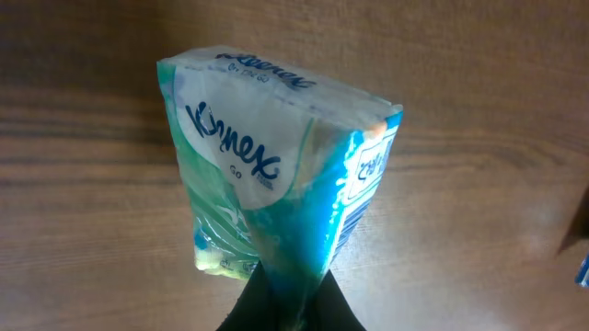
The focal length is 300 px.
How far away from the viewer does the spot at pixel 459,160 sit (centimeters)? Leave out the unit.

19

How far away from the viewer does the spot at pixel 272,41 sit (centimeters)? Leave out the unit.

13

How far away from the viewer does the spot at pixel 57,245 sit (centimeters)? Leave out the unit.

12

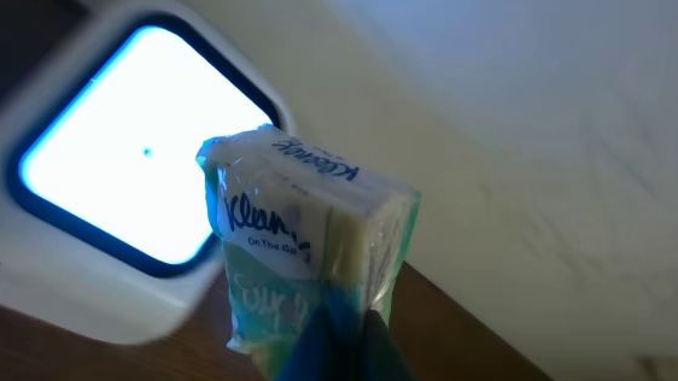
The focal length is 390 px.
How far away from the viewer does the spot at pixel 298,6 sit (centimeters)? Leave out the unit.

18

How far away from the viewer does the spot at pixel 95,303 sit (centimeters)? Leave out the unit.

14

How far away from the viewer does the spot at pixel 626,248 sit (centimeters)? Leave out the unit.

27

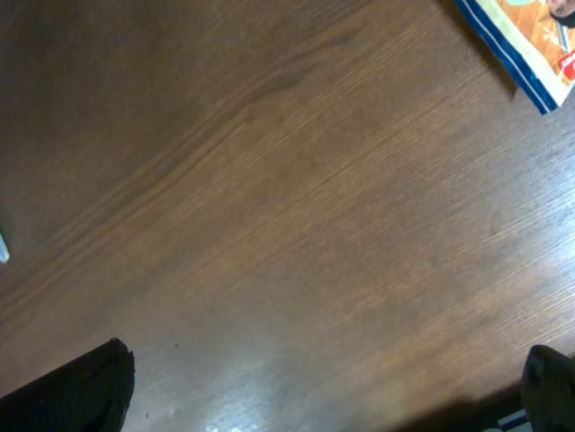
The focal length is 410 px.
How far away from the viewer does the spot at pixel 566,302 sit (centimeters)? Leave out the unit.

30

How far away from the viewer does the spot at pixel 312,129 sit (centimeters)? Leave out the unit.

31

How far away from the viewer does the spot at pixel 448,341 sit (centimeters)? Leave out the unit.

34

